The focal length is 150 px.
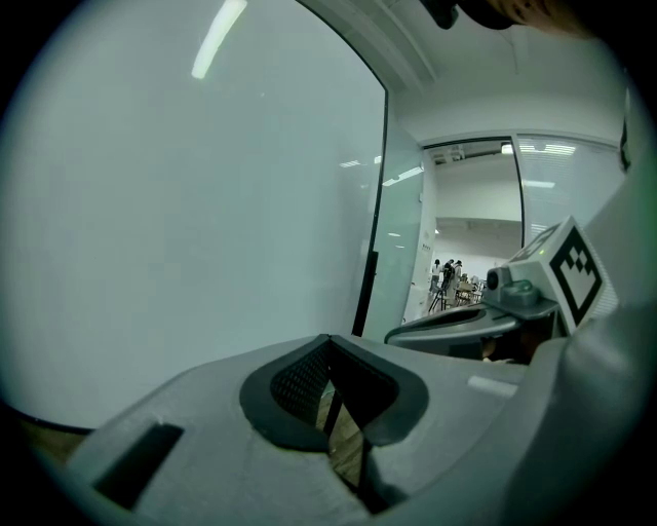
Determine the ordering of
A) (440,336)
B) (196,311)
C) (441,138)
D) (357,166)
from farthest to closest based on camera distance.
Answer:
(441,138), (357,166), (196,311), (440,336)

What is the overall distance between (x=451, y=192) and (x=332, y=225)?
11.890 feet

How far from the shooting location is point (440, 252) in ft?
10.592

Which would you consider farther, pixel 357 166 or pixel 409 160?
pixel 409 160

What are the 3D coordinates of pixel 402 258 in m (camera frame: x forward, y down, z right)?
(1.161, -0.025, 0.580)

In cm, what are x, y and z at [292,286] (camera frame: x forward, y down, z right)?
(23.5, 3.8, -5.8)

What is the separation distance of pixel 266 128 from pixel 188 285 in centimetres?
21.4

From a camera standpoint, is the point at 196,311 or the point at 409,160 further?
the point at 409,160

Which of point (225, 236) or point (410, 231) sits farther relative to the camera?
point (410, 231)

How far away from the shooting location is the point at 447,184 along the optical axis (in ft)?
8.435

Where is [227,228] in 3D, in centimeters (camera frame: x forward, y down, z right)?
(15.7, -3.8, -11.7)

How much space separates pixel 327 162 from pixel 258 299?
24.7 centimetres

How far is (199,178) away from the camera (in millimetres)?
124

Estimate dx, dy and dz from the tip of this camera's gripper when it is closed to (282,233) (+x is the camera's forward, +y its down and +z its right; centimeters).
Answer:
(9.9, -9.2, -7.3)

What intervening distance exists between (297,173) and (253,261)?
139 mm

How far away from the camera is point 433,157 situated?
2.470m

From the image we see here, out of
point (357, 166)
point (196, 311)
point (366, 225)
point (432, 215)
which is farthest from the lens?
point (432, 215)

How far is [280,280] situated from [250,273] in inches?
1.82

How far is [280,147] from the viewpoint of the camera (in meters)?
0.179

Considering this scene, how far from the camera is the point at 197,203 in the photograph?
0.422 ft

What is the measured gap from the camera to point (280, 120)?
0.548ft

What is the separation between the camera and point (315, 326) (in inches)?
11.38

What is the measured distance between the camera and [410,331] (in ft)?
0.387

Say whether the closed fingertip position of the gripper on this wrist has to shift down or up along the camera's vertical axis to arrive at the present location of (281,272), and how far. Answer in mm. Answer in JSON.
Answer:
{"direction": "up", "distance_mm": 37}

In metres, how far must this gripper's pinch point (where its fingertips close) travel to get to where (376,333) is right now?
1.175

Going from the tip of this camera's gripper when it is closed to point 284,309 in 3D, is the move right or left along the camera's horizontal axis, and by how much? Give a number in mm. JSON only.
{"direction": "left", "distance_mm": 78}

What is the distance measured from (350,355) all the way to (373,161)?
0.405 m
